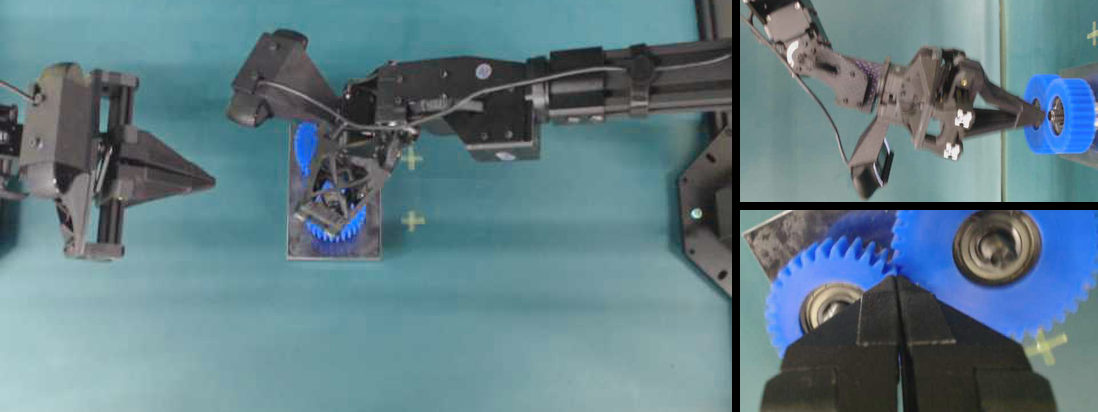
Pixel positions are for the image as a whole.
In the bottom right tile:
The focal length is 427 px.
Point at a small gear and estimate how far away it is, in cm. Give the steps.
Location: (825, 301)
Edges: (799, 319), (851, 284)
Span in pixels = sqrt((851 - 799)^2 + (319 - 284)^2) = 63 px
Physical span ≈ 2.7 cm
Depth = focal length * physical span / span in pixels = 427 * 2.7 / 63 = 18.3 cm
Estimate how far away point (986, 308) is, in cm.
17.3
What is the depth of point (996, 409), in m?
0.077
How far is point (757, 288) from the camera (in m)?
0.249
